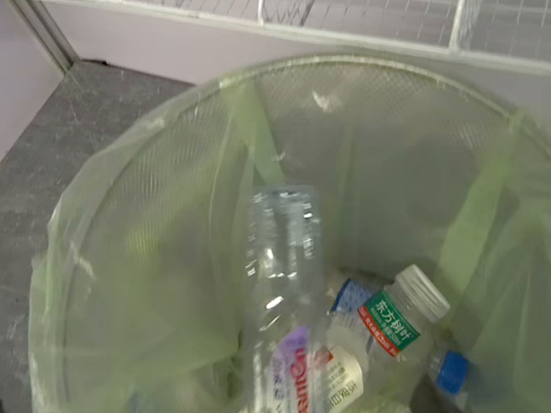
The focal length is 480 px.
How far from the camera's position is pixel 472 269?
1.160 ft

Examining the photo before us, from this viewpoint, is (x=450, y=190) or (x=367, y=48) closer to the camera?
(x=367, y=48)

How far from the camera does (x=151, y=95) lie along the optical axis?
708 mm

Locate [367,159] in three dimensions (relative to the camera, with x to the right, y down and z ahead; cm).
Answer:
(6.1, -3.1, 34.0)

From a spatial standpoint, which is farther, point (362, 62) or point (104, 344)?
point (362, 62)

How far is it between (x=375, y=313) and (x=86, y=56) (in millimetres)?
637

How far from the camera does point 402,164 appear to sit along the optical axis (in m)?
0.330

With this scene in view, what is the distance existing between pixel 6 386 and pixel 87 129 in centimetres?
34.6

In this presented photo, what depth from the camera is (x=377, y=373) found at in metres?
0.418

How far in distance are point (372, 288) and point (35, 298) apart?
314mm

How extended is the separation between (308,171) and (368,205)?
0.054 meters

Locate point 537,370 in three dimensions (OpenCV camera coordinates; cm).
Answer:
(13.1, 7.6, 28.0)

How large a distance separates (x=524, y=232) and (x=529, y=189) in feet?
0.090

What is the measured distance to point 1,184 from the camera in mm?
684

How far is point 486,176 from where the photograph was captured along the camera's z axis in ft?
0.933

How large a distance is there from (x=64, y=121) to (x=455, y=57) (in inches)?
25.18

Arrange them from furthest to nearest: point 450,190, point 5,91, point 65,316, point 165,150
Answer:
point 5,91 > point 450,190 > point 165,150 > point 65,316

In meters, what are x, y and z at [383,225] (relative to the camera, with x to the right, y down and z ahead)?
(0.081, 0.012, 0.396)

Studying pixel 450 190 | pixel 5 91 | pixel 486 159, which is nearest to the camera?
pixel 486 159

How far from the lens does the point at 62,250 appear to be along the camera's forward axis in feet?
0.836

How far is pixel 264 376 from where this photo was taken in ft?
1.040

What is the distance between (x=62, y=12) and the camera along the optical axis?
701mm
